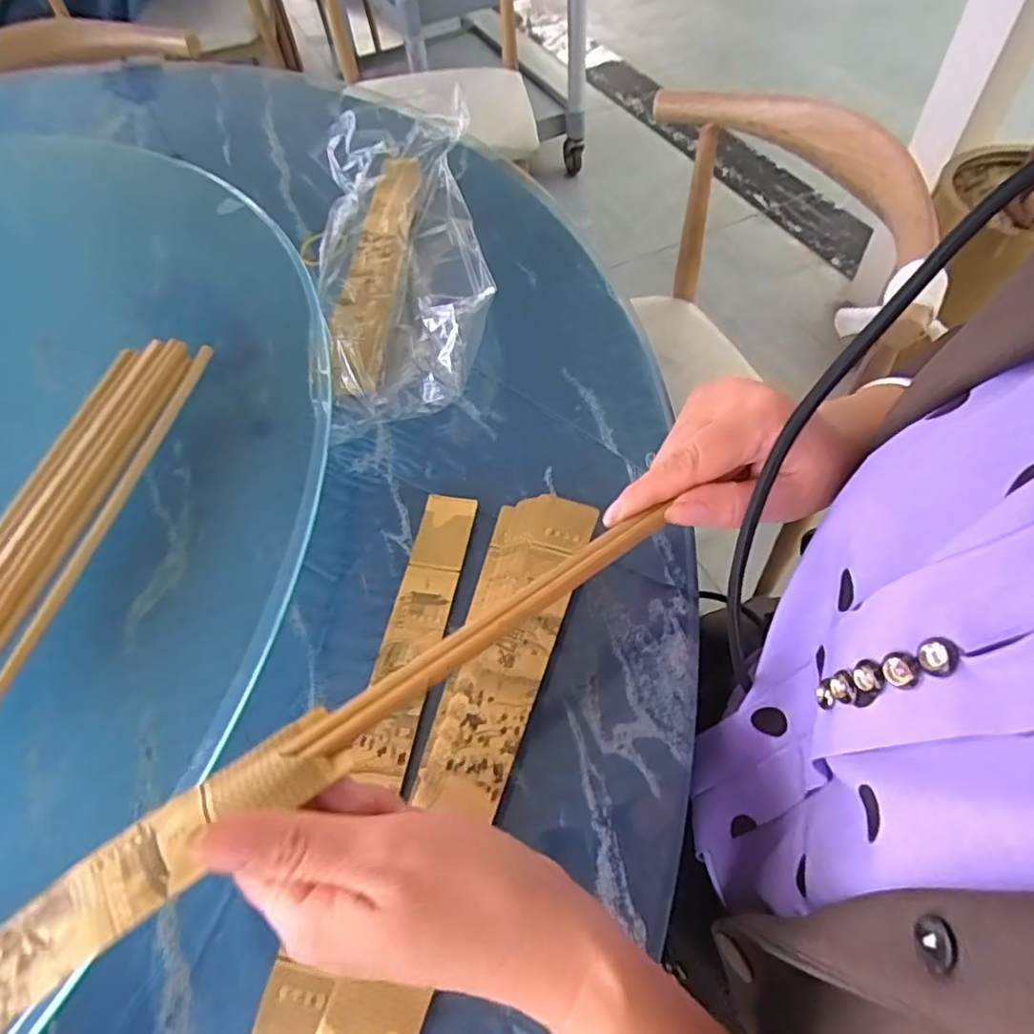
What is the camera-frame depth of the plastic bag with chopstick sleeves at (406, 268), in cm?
47.9
